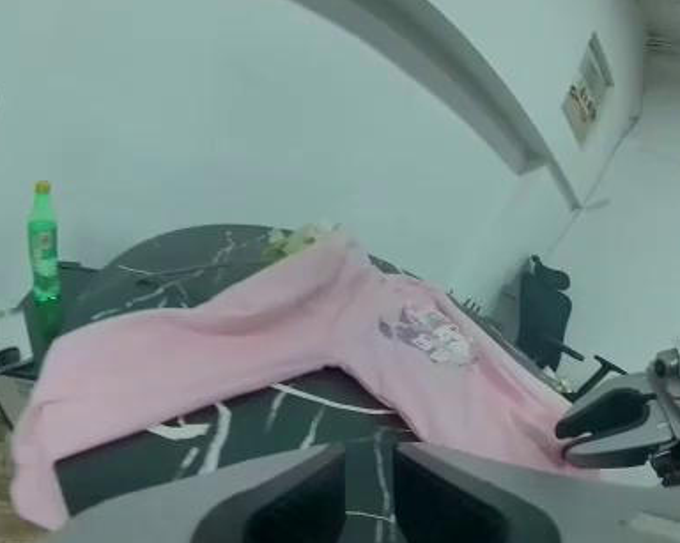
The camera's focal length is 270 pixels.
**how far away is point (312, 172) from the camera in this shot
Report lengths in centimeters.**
87.5 cm

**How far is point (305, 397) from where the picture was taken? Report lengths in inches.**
8.3 in

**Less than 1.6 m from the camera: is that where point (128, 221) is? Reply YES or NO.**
YES

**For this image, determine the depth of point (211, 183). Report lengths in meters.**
0.759 m

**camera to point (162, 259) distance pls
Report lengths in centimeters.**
32.1 cm

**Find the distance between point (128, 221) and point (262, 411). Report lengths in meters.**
0.804 m

